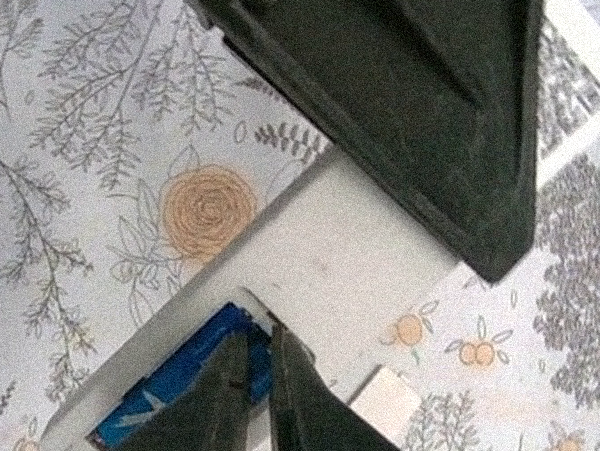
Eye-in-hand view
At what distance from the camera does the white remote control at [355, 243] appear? The camera is separated from the white remote control at [355, 243] by 14.6 cm.
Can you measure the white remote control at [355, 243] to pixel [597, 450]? In the real scene, the white remote control at [355, 243] and pixel [597, 450] are separated by 23.5 cm, point to point.
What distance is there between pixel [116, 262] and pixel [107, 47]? Straight-line distance, pixel [116, 262] to pixel [107, 47]: 8.6 cm.
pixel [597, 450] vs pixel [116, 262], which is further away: From the camera's viewpoint, the farther of pixel [597, 450] and pixel [116, 262] is pixel [597, 450].
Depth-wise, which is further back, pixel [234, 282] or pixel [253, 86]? From the camera's viewpoint, the farther of pixel [234, 282] and pixel [253, 86] is pixel [253, 86].
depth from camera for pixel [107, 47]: The range from the camera to pixel [107, 47] is 28.0 cm.
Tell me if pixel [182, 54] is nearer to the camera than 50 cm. yes
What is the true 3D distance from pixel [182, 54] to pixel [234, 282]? The segment joining pixel [182, 54] and pixel [234, 282] has a length of 16.7 cm.
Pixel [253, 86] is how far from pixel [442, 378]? The estimated distance from pixel [253, 86] to pixel [442, 378] is 14.8 cm.
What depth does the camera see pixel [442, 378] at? The scene depth at pixel [442, 378] is 30.4 cm.
